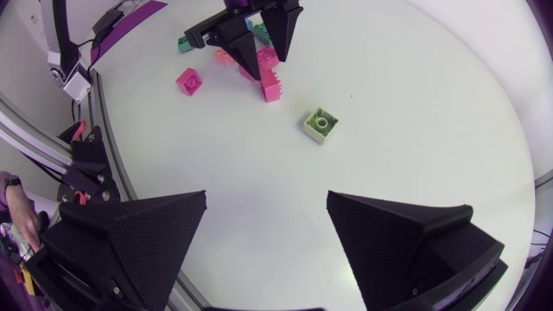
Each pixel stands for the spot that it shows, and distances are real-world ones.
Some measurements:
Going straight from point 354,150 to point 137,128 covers 33 cm.
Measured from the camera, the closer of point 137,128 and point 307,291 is point 307,291.
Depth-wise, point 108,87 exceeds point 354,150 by 11 cm.
